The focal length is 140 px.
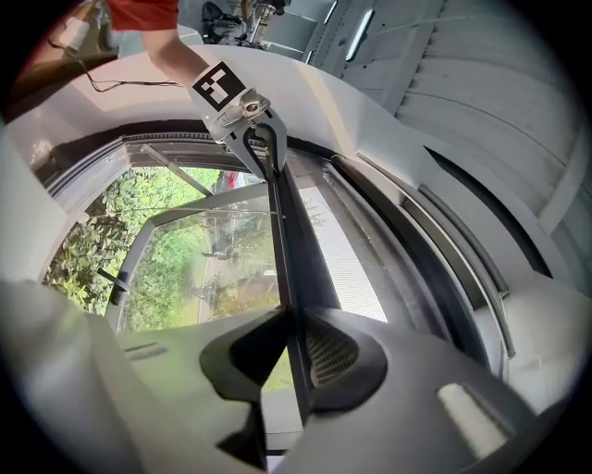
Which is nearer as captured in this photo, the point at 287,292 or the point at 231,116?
the point at 287,292

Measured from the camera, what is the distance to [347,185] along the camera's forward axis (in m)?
0.378

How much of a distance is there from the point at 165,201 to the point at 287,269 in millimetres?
1021

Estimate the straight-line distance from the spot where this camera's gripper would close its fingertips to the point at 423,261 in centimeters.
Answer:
24.8

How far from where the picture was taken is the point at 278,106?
0.332 metres

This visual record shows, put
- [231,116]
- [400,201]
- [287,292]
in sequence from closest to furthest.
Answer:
[287,292] < [231,116] < [400,201]

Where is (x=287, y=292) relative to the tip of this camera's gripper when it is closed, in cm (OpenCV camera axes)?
(0.0, -0.5, 1.1)

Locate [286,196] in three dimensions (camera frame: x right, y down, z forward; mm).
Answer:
(-11, -53, 178)

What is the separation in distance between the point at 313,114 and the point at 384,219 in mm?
391

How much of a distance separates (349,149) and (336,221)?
1.050 feet

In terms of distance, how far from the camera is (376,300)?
9.77 inches

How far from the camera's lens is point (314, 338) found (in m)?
0.084

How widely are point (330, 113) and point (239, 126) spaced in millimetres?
365

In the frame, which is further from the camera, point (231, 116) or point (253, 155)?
point (253, 155)

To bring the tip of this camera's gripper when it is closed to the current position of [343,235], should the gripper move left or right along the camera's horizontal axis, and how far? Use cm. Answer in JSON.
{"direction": "right", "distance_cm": 13.7}

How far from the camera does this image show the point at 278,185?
0.661ft

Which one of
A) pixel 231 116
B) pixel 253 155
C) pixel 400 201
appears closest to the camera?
pixel 231 116

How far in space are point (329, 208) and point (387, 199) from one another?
0.180m

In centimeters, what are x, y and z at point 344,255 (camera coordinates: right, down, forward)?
(12.0, 4.2, 32.6)

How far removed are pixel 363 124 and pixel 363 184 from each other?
282 millimetres

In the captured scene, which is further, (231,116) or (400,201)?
(400,201)

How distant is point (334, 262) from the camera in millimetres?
316

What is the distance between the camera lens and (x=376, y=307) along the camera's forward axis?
9.42 inches

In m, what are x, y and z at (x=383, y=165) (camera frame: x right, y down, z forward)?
(0.410, -0.334, 0.546)

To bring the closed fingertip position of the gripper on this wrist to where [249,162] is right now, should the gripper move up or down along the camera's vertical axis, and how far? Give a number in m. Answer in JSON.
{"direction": "up", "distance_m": 0.177}

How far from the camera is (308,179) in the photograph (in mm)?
503

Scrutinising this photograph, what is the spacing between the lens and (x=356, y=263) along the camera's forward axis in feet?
1.007
